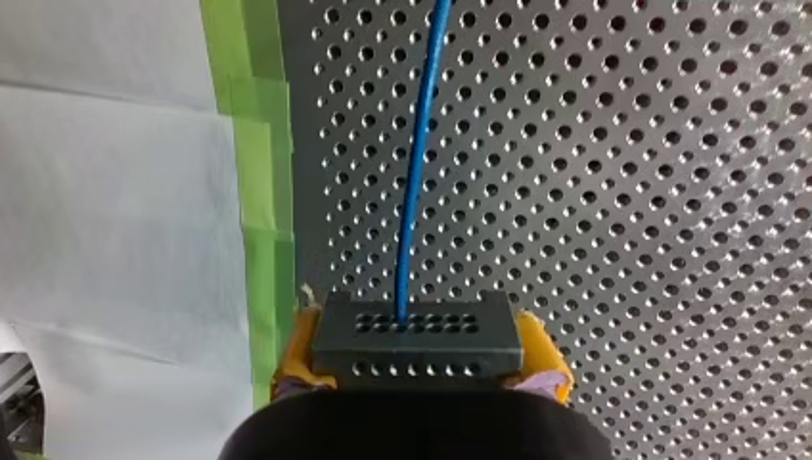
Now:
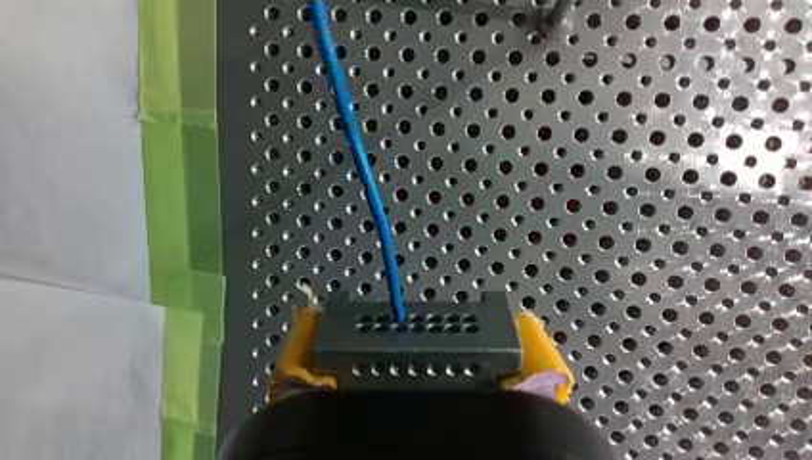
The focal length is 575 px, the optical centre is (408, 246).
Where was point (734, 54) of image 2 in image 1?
out of view
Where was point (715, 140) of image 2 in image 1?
out of view
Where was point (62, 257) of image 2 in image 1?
[125, 71]
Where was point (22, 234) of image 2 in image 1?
[81, 49]
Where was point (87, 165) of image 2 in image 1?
out of view
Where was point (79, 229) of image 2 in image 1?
[137, 40]
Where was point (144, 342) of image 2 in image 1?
[216, 155]
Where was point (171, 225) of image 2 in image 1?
[228, 31]
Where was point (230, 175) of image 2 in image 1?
out of view
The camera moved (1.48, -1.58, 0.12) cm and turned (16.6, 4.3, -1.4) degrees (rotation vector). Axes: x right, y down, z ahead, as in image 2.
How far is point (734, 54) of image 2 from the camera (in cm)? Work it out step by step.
Same point in image 1: out of view, so can't triangulate
Depth ~ 30.5 cm
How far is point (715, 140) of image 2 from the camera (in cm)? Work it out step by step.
Same point in image 1: out of view, so can't triangulate
Depth ~ 31.4 cm
